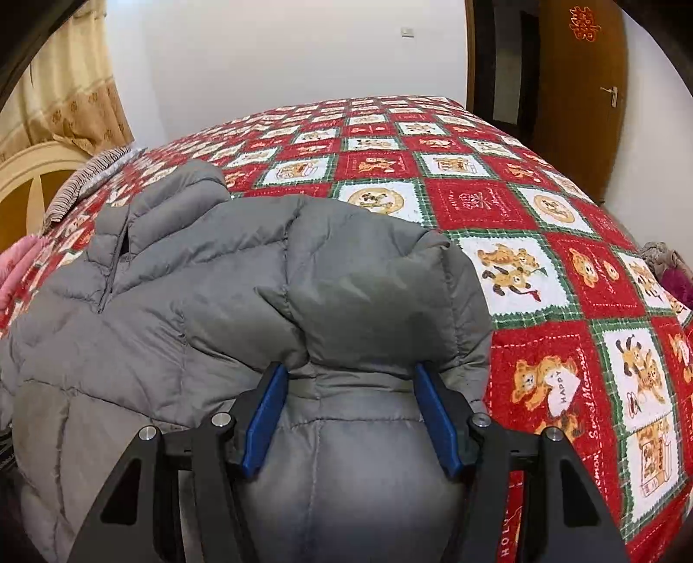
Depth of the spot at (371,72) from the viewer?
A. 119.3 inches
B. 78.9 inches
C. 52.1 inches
C.

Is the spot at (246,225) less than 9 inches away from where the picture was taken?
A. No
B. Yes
B.

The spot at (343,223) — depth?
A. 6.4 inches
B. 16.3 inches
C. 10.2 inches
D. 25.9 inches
A.

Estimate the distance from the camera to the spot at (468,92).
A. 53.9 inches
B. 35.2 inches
A.

